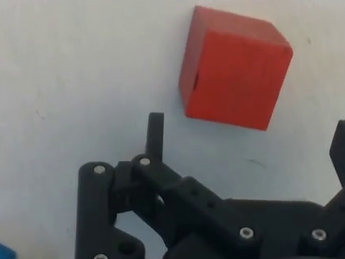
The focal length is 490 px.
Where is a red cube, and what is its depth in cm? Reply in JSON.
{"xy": [233, 67], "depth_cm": 26.2}
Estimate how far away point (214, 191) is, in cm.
36.4
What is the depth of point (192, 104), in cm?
27.1
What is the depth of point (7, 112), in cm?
31.5
